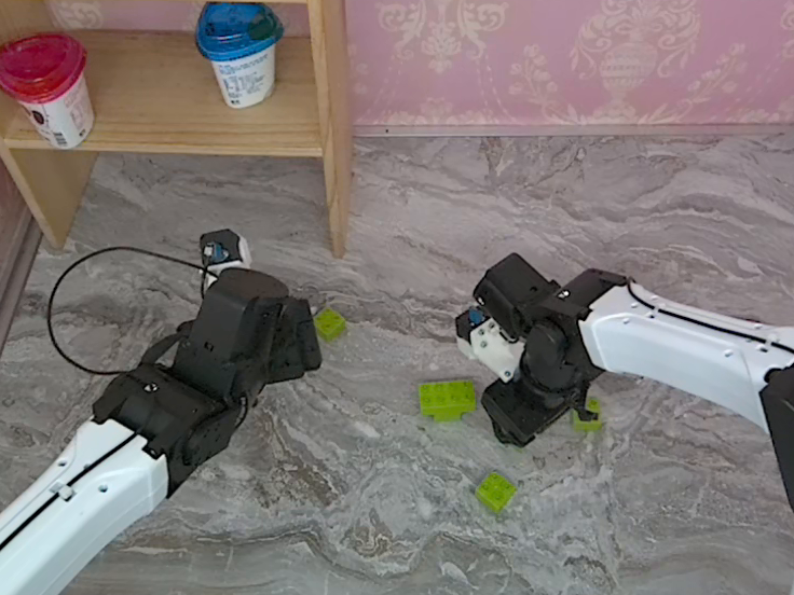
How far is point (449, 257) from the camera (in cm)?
108.6
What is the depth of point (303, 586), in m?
0.823
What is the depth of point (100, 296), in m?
1.047
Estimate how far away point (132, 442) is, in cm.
53.4
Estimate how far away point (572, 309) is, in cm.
66.9
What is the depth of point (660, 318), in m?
0.611
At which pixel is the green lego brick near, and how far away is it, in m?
(496, 492), 0.868 m
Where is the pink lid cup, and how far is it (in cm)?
(64, 116), 87.0 cm
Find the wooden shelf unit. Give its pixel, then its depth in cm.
(76, 47), 87.5 cm
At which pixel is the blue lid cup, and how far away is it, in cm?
(241, 52), 88.1 cm
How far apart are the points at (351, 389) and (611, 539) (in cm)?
33.2
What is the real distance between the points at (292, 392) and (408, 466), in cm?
16.5
